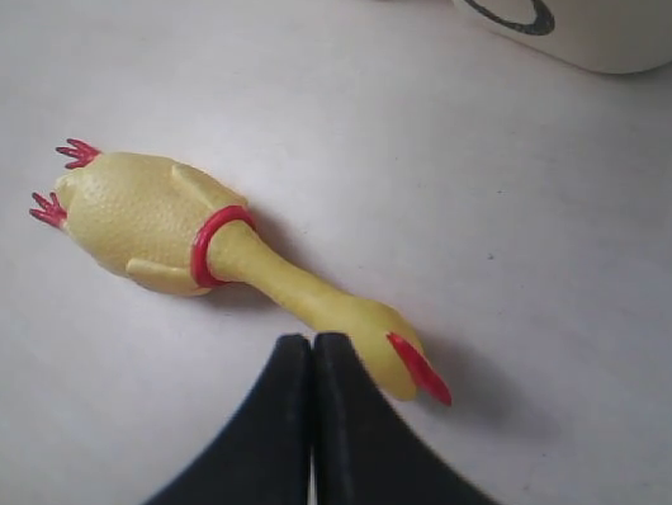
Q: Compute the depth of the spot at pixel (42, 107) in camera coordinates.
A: Looking through the camera, the spot at pixel (42, 107) is about 22.3in away.
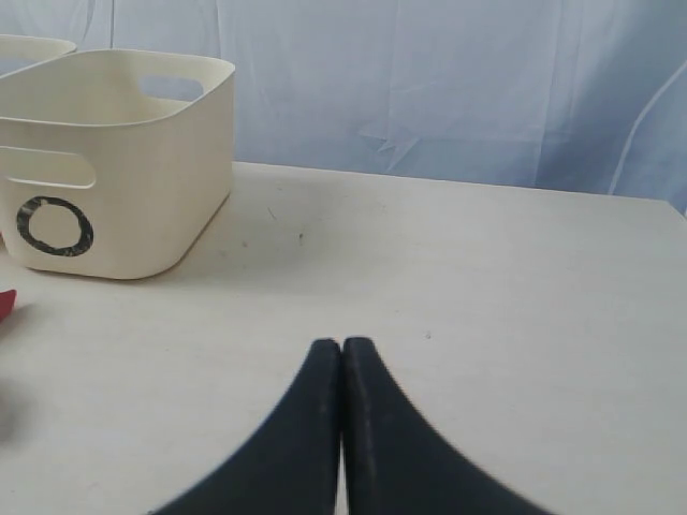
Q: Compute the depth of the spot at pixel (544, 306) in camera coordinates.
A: Looking through the camera, the spot at pixel (544, 306) is about 18.3in away.
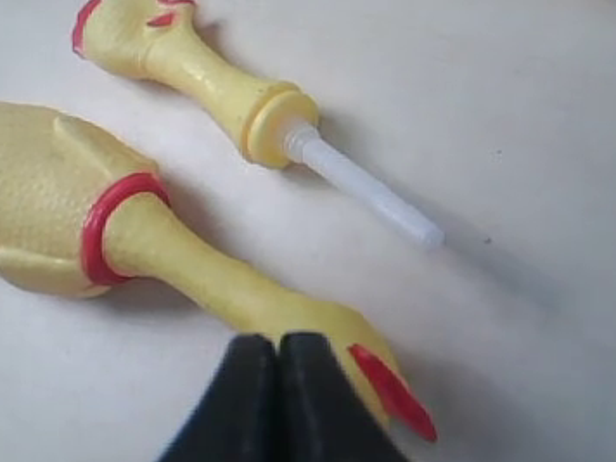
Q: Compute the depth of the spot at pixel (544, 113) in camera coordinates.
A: Looking through the camera, the spot at pixel (544, 113) is about 14.0in away.
